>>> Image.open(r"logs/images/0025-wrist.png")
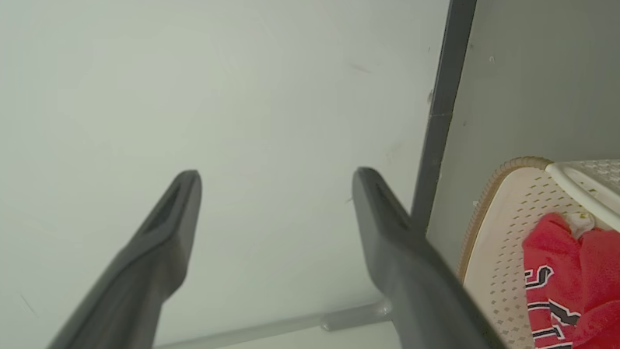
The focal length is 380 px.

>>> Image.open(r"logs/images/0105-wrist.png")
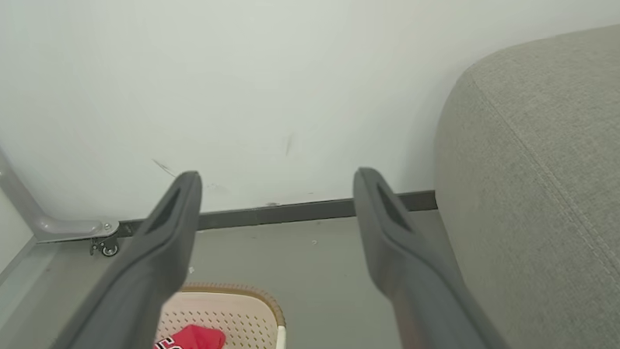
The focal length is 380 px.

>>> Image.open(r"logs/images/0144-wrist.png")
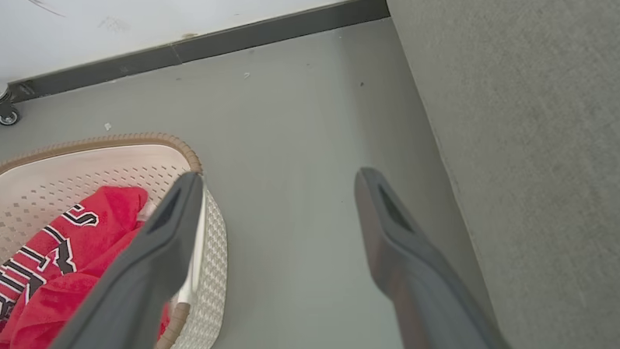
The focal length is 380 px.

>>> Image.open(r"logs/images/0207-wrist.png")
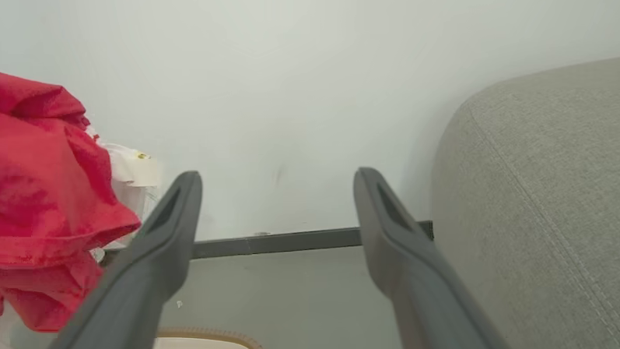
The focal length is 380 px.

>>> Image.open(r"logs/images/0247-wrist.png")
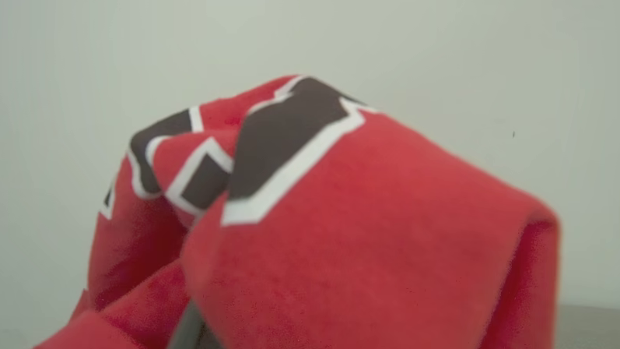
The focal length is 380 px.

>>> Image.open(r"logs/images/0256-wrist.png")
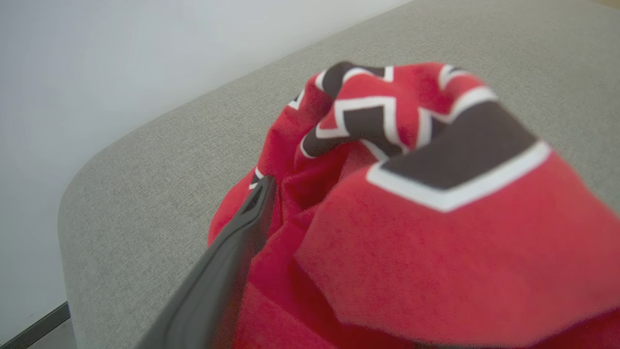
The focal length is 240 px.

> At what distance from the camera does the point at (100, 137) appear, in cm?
33.1 cm.
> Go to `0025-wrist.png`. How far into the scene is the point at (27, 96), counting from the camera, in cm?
I'd estimate 46.2 cm.
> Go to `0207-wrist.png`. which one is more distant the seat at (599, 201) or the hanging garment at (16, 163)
The seat, by depth.
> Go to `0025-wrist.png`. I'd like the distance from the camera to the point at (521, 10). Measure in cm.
That's 55.0 cm.
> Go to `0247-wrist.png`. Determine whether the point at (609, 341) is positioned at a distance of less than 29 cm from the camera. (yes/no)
no
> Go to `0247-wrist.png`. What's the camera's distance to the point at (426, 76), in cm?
52.7 cm.
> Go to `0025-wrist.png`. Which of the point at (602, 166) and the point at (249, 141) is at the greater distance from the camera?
The point at (249, 141) lies farther out.
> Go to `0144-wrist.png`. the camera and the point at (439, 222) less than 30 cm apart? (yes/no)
no
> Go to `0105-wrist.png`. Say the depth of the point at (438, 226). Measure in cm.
The point at (438, 226) sits about 71.9 cm away.
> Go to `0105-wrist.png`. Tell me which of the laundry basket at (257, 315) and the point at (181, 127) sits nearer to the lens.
Should be the laundry basket at (257, 315).
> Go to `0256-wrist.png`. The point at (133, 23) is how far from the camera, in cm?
I'd say 26.3 cm.
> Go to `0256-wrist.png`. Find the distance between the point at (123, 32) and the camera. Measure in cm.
Somewhere near 26.4 cm.
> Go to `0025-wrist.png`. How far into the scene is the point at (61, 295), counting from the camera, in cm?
It's about 66.9 cm away.
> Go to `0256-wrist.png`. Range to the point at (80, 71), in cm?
26.6 cm from the camera.
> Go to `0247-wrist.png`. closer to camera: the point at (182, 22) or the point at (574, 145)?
The point at (182, 22) is nearer.
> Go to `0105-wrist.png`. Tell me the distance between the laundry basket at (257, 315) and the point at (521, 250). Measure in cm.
Just about 32.2 cm.
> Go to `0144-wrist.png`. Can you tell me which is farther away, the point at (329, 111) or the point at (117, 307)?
The point at (329, 111), by depth.
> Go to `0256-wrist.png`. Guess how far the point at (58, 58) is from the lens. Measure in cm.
About 24.5 cm from the camera.
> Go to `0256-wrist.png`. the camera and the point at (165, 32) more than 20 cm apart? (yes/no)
yes
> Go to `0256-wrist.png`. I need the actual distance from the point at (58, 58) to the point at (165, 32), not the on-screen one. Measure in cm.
My estimate is 11.7 cm.
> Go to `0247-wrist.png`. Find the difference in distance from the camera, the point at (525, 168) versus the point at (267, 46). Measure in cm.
It's 8.9 cm farther away.
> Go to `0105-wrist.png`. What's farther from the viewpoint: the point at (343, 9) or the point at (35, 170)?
The point at (35, 170) is further.
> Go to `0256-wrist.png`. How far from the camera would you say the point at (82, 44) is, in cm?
Close to 24.9 cm.
